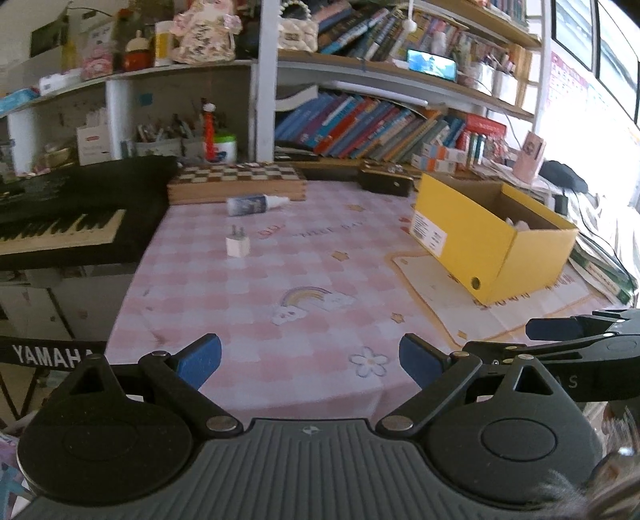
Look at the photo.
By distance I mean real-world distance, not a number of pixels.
**Question:** How far off is the spot at [426, 32] from the spot at [529, 147]? No need to be exact. Reply in plain English.
**Answer:** Close to 19 inches.

**Question:** Which is farther away in this picture, the spot at [111, 248] or the spot at [426, 32]? Reply in plain English.
**Answer:** The spot at [426, 32] is deeper.

**Question:** Report the depth value at the spot at [253, 281]. No need to be exact. Reply in plain English.
**Answer:** The depth is 15 inches.

**Question:** Find the depth of the spot at [182, 176]. No need to be exact. Reply in plain English.
**Answer:** Its depth is about 23 inches.

**Question:** Depth estimate for the spot at [529, 147], please. No need to be exact. Reply in plain English.
**Answer:** About 27 inches from the camera.

